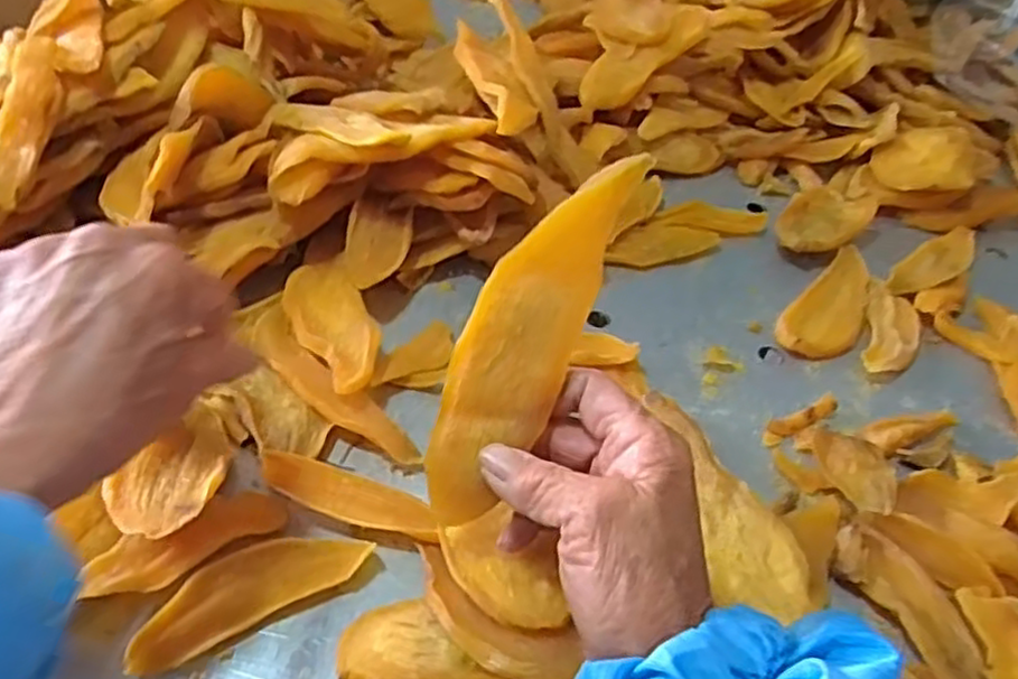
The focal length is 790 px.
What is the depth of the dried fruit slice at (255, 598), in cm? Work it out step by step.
Edge pixels: (124, 667), (370, 542)
Actual size ≈ 11.5 cm
Size in pixels = sqrt((370 - 124)^2 + (667 - 542)^2) = 276 px
Depth = focal length * actual size / size in pixels = 790 * 11.5 / 276 = 32.9 cm
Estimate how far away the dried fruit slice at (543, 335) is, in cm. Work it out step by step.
Edge pixels: (604, 167), (462, 523)
Actual size ≈ 14.7 cm
Size in pixels = sqrt((604 - 462)^2 + (523 - 167)^2) = 383 px
Depth = focal length * actual size / size in pixels = 790 * 14.7 / 383 = 30.3 cm
